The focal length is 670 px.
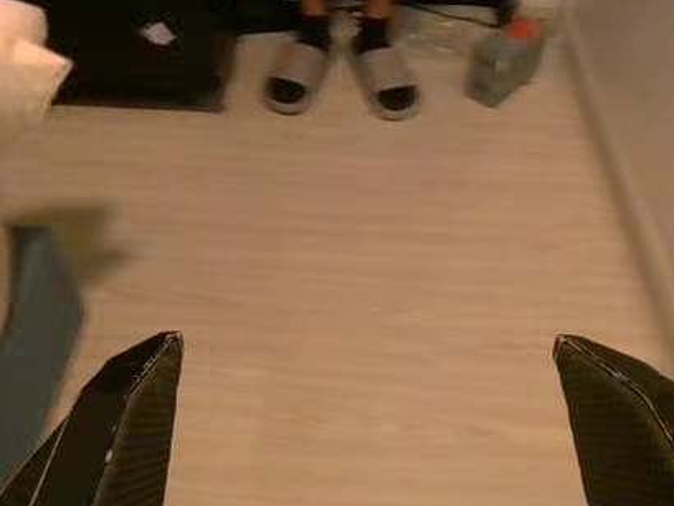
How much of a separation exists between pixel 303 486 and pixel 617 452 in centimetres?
79.8

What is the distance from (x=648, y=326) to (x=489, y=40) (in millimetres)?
630

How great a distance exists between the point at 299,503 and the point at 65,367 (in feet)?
1.257

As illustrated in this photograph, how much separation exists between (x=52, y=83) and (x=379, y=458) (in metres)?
0.583

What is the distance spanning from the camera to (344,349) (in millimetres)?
970

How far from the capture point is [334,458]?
2.831 ft

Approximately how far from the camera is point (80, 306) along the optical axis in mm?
978

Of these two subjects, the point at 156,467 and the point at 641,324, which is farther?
the point at 641,324

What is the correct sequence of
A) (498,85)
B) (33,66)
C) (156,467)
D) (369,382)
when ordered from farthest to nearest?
(498,85)
(369,382)
(33,66)
(156,467)

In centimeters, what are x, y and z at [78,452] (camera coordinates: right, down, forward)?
(-3.0, 2.3, 7.7)

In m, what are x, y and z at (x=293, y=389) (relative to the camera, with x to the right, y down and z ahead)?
(-0.061, 0.188, 0.927)

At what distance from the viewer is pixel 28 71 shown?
0.666m

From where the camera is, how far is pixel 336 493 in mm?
836

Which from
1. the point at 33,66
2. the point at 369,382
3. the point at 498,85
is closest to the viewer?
the point at 33,66

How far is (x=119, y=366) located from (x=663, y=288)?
103.3 centimetres

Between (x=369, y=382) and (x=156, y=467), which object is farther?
(x=369, y=382)

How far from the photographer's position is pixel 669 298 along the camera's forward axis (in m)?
0.978

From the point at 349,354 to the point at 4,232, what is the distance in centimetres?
47.7

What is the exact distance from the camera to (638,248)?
1.079m

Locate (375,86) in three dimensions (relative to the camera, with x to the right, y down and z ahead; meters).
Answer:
(0.074, -0.322, 1.333)

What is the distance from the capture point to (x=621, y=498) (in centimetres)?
9.1

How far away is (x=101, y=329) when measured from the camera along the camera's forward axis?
99.2cm
